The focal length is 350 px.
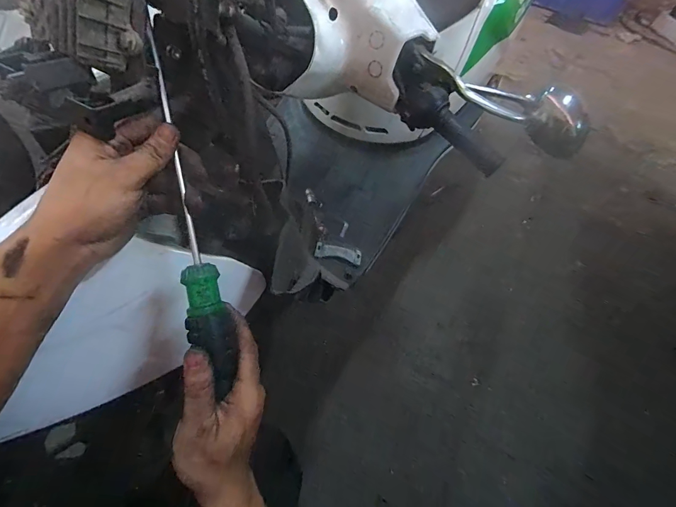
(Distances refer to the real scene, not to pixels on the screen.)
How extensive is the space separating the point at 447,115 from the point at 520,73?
1901 millimetres

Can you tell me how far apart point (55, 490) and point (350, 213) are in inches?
25.10

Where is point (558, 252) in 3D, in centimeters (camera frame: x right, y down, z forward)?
(92.2, -0.4, 148.0)

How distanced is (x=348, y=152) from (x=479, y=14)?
368 millimetres

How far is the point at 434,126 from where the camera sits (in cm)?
51.4

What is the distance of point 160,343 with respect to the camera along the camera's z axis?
14.35 inches

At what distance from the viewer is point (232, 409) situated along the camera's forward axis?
27.9 cm

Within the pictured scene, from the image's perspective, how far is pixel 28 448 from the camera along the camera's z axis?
18.34 inches

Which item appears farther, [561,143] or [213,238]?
[561,143]

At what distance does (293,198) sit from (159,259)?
0.41m

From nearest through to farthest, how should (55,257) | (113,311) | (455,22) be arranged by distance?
(55,257) < (113,311) < (455,22)

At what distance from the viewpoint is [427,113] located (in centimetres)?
50.8

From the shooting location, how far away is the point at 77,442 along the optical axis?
0.50 metres

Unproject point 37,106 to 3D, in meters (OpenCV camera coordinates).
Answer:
(-0.213, -0.104, 0.251)

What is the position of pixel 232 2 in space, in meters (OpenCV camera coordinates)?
(-0.090, -0.214, 0.302)

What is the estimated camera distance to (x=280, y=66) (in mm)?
470

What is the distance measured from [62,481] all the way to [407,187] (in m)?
0.77

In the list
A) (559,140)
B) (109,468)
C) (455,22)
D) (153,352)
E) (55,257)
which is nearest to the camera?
(55,257)

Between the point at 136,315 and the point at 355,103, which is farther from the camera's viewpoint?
the point at 355,103

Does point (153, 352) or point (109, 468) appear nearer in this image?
point (153, 352)

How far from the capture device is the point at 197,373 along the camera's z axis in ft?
0.88

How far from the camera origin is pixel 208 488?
0.27 m

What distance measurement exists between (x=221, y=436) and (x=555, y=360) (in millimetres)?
705
